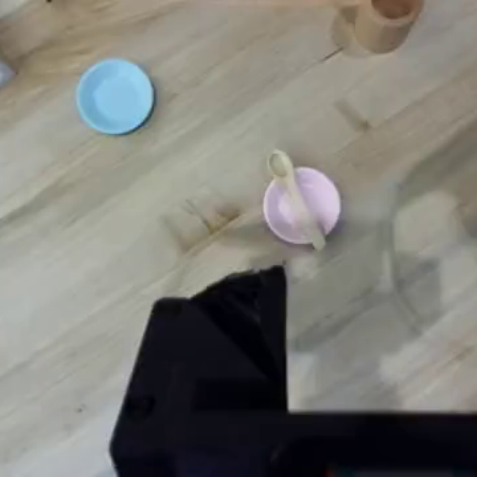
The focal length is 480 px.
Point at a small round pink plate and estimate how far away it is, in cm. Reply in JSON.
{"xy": [319, 191], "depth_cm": 49.9}
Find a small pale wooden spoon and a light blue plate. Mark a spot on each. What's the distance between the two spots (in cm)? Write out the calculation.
Small pale wooden spoon: at (281, 166), depth ~ 50.4 cm
Light blue plate: at (115, 94), depth ~ 50.5 cm
Offset across the image ~ 18.9 cm
Depth offset = 50.5 - 50.4 = 0.1 cm
Distance = sqrt(offset across the image**2 + depth offset**2) = sqrt(18.9**2 + 0.1**2) = 18.9 cm
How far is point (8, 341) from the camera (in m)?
0.494
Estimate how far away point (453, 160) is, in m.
0.510
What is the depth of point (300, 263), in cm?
50.2
